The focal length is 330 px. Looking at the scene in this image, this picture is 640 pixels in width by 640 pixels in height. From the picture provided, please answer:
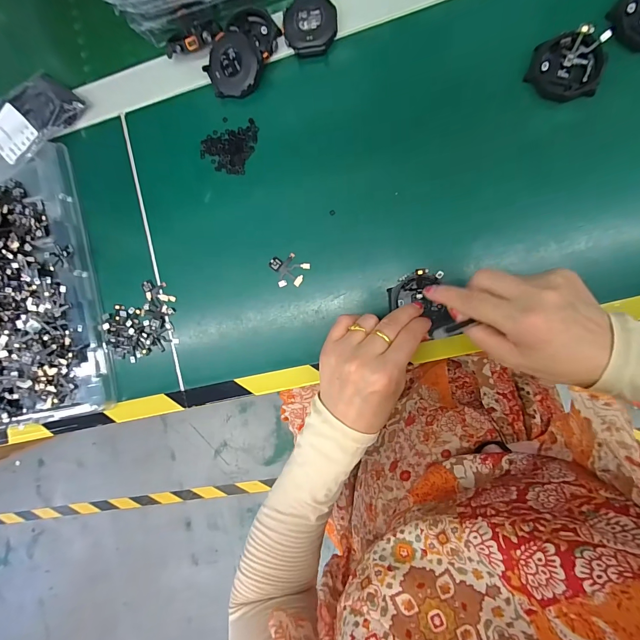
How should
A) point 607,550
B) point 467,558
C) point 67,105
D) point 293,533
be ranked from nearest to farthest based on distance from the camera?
point 607,550 → point 467,558 → point 293,533 → point 67,105

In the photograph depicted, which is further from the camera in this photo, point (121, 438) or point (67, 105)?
point (121, 438)

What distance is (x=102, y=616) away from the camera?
122.0cm

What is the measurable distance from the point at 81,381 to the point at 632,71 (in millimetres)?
555

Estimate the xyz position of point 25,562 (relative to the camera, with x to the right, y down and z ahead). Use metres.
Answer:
(-1.154, 0.947, 1.283)

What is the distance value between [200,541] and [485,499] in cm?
122.0

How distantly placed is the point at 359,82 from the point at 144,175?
0.747 ft

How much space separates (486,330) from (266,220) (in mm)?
213

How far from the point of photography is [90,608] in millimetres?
1220

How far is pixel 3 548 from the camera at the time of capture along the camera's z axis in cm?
129.1

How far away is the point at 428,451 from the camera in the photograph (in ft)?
1.211

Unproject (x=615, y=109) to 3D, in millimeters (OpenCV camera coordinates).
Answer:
(240, -171, 266)

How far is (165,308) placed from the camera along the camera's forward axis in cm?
32.5

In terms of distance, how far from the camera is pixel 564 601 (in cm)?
16.1

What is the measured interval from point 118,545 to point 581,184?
1.594 metres

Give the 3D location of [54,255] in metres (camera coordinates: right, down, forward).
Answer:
(-0.265, -0.064, 0.326)

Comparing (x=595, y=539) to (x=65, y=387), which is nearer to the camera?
(x=595, y=539)

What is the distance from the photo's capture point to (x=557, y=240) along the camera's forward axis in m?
0.275

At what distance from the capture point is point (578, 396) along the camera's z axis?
21.5cm

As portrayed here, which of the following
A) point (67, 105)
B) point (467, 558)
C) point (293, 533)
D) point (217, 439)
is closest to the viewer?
point (467, 558)

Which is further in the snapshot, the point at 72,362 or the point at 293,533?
the point at 72,362

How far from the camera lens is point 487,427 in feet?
1.192

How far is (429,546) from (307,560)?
0.448 feet
